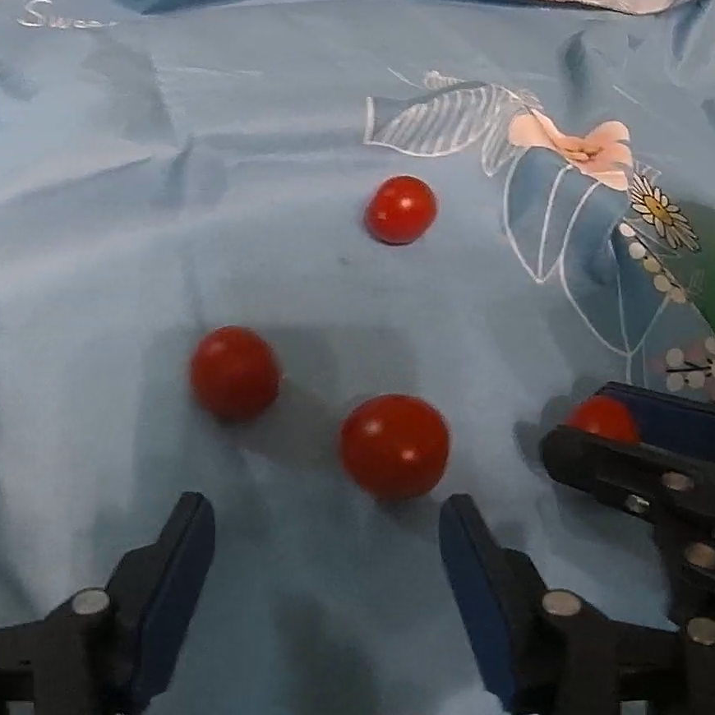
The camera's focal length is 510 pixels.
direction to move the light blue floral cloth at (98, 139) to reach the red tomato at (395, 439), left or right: right
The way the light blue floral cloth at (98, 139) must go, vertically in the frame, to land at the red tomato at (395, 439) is down.
